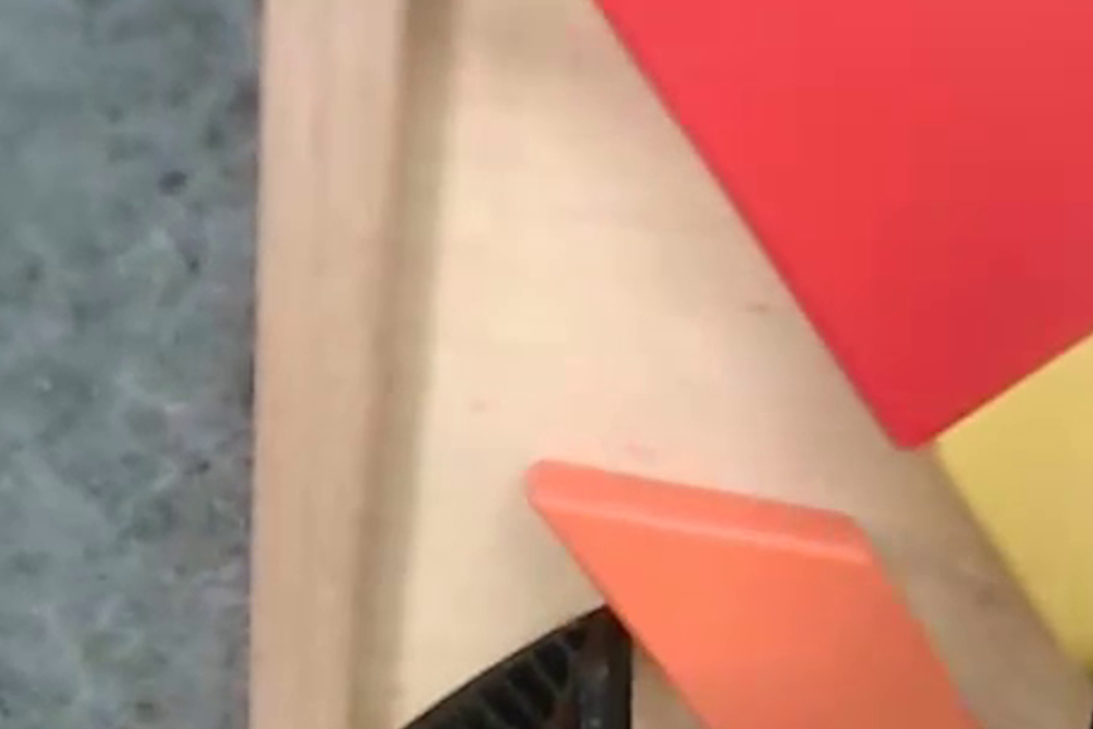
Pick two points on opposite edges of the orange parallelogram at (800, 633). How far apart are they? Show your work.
Actual size ≈ 2.6 cm
Edge pixels: (696, 713), (885, 570)
Apparent size = √((885 - 696)² + (713 - 570)²) = 237 px
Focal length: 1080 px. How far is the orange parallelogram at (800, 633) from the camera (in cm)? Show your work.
Distance = focal length · actual size / apparent size = 1080 · 2.6 / 237 = 11.8 cm
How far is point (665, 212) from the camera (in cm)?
10.2
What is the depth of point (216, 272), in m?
0.099
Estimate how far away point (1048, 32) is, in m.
0.095
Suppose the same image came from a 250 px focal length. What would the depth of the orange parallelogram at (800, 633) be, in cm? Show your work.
Distance = focal length · actual size / apparent size = 250 · 2.6 / 237 = 2.7 cm
